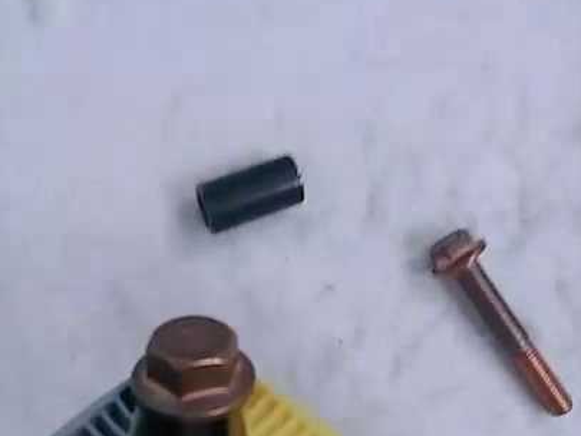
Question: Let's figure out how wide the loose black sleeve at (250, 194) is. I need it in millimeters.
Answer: roughly 17 millimeters

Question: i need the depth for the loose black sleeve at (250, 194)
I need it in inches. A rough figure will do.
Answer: roughly 8 inches

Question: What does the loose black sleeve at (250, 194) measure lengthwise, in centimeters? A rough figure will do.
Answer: roughly 4 centimeters

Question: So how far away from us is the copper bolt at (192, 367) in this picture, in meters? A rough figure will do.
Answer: roughly 0.11 meters

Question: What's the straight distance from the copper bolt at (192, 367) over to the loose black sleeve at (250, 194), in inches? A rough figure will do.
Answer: roughly 5 inches

